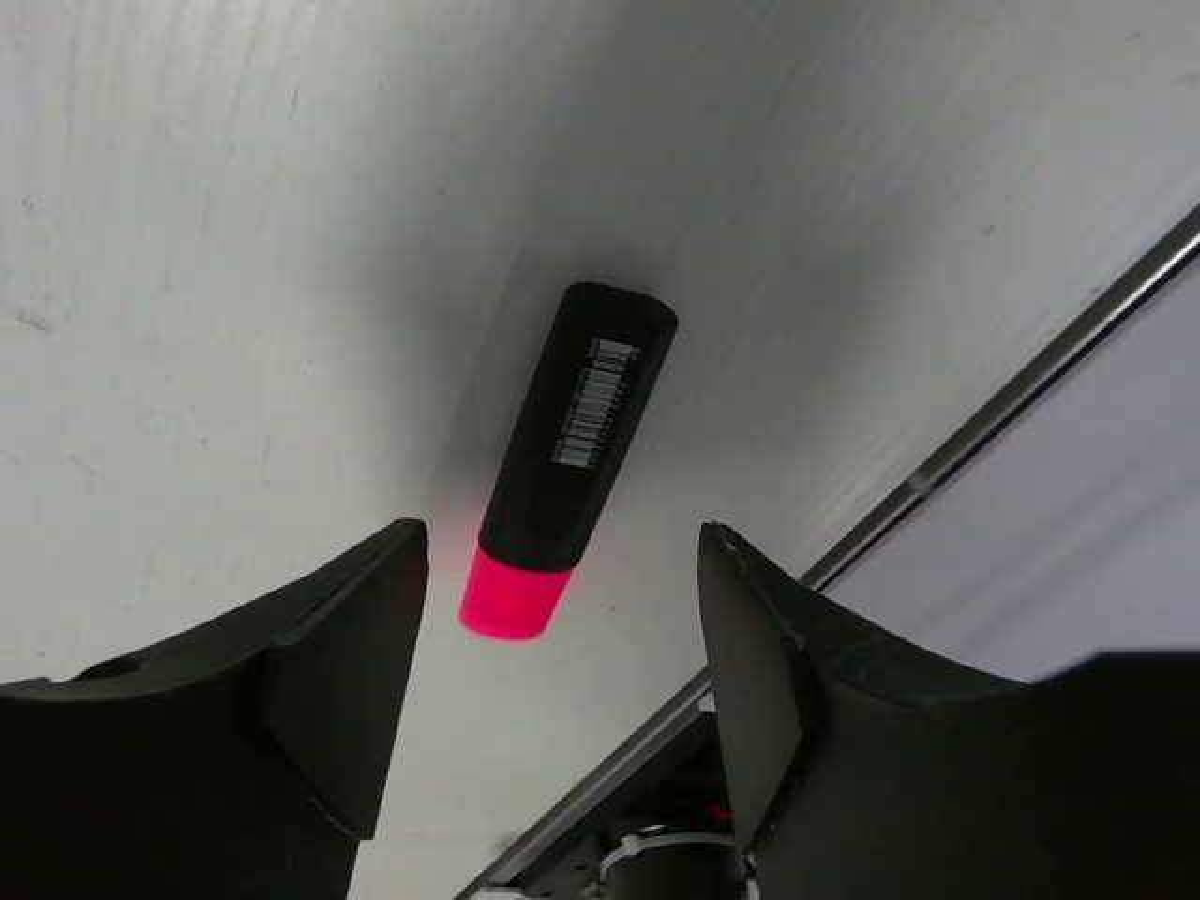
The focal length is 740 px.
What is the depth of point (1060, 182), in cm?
14.1
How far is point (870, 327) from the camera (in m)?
0.162
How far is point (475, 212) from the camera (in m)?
0.136
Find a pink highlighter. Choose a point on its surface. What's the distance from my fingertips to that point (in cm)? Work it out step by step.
Where the fingertips would meet: at (559, 539), depth ≈ 14.9 cm
Pink highlighter: at (610, 332), depth ≈ 14.4 cm
Ahead = object depth - fingertip depth = 14.4 - 14.9 = -0.5 cm
Right of the fingertips ≈ 1.0 cm
Down from the fingertips ≈ -4.1 cm
Total distance = √(ahead² + right² + down²) = √((-0.5)² + 1.0² + (-4.1)²) = 4.2 cm
